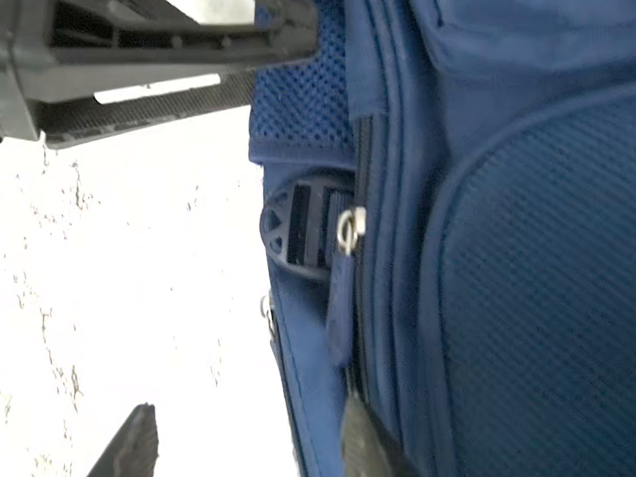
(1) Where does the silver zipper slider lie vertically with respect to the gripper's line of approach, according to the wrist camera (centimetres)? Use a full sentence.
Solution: According to the wrist camera, the silver zipper slider sits relative to the claw's center line at 2 cm up.
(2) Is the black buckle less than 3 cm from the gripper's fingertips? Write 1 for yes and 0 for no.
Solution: 0
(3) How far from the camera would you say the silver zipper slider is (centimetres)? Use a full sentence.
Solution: Seen from the camera, the silver zipper slider lies at a depth of 13 cm.
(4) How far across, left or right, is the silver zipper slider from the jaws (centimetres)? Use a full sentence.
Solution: The TCP must translate sideways to align with the silver zipper slider, by 3 cm right.
